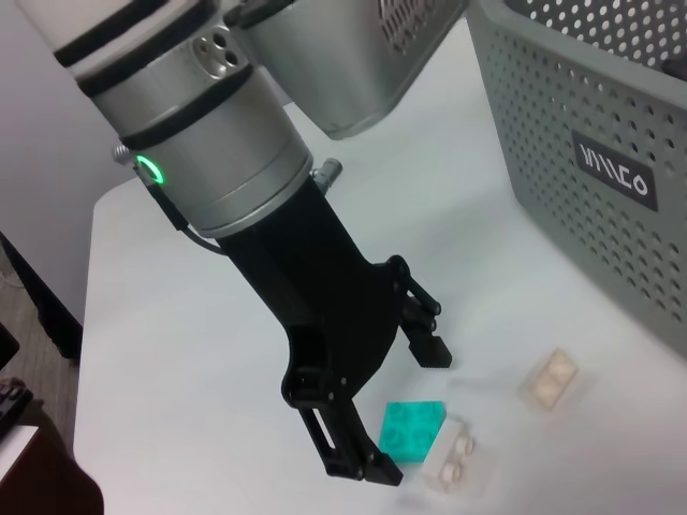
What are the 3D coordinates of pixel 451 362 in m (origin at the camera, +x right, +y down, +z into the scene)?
(0.057, 0.057, 0.368)

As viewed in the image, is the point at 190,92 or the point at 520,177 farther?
the point at 520,177

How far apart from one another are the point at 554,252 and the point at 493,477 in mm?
157

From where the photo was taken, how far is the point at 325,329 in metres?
0.263

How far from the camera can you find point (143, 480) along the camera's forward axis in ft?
1.281

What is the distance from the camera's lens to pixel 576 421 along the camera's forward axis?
31.8 cm

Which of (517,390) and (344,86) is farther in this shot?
(517,390)

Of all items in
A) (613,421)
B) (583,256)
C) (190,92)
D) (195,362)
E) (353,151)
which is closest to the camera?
(190,92)

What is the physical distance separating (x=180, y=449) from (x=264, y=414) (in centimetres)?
5.6

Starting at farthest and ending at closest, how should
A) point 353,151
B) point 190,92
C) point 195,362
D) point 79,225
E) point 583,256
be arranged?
point 79,225, point 353,151, point 195,362, point 583,256, point 190,92

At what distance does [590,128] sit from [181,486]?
0.951 feet

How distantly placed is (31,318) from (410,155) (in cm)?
193.0

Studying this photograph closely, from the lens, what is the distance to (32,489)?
0.792m

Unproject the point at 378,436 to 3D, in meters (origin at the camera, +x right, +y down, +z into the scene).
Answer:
(0.015, 0.095, 0.353)

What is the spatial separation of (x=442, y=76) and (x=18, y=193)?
1.754 ft

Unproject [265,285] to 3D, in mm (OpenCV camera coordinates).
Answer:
(-33, 10, 258)

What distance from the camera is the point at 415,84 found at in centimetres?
65.7

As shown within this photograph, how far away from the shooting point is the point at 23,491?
78.0 centimetres

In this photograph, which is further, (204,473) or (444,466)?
(204,473)

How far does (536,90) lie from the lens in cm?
32.1

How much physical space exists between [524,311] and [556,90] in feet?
0.444

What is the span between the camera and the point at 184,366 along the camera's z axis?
457 mm

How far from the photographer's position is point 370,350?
0.922 ft
